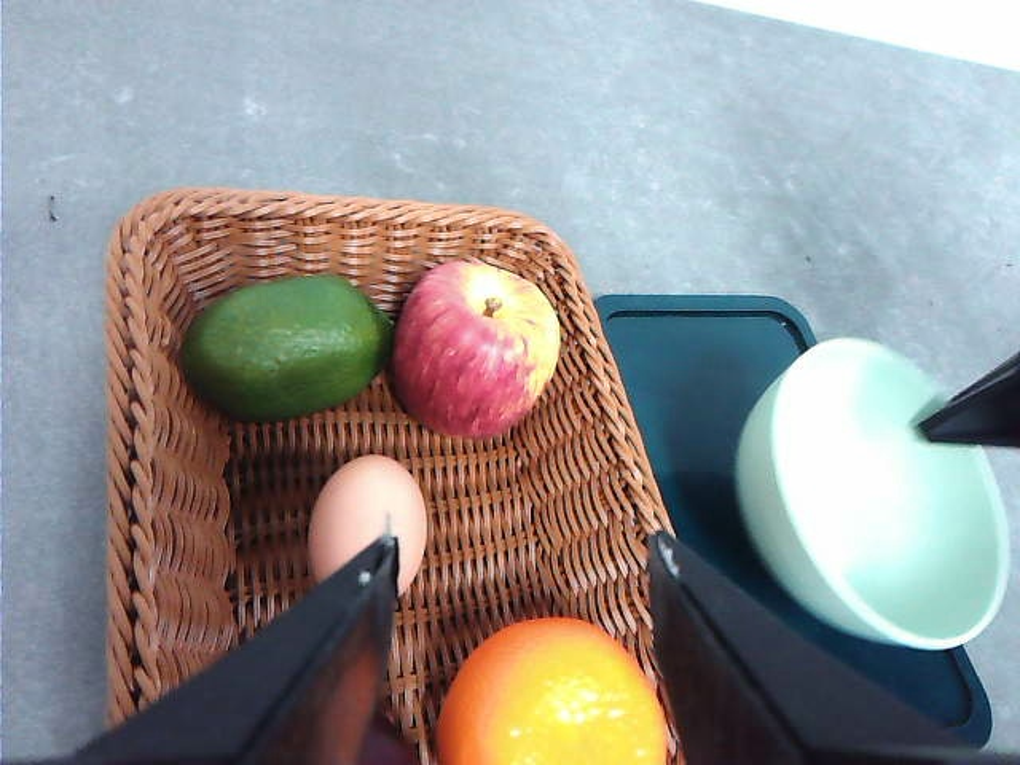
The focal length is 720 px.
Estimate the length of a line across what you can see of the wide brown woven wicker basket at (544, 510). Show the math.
Physical size ≈ 20.1 cm
Opposite edges: (108, 463), (657, 493)
Apparent size = √((657 - 108)² + (493 - 463)²) = 550 px
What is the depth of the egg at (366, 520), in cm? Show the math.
Physical size ≈ 4.3 cm
Opposite edges: (313, 513), (427, 530)
Apparent size = √((427 - 313)² + (530 - 513)²) = 115 px
Distance = focal length × physical size / apparent size = 720 × 4.3 / 115 = 26.9 cm
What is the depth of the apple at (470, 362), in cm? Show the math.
Physical size ≈ 7.5 cm
Opposite edges: (447, 432), (501, 270)
Apparent size = √((501 - 447)² + (432 - 270)²) = 171 px
Distance = focal length × physical size / apparent size = 720 × 7.5 / 171 = 31.6 cm
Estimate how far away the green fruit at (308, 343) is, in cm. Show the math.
Physical size ≈ 8.2 cm
Opposite edges: (183, 368), (391, 327)
Apparent size = √((391 - 183)² + (368 - 327)²) = 212 px
Distance = focal length × physical size / apparent size = 720 × 8.2 / 212 = 27.8 cm
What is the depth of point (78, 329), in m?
0.318
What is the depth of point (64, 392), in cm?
30.2
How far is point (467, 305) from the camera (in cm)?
29.5
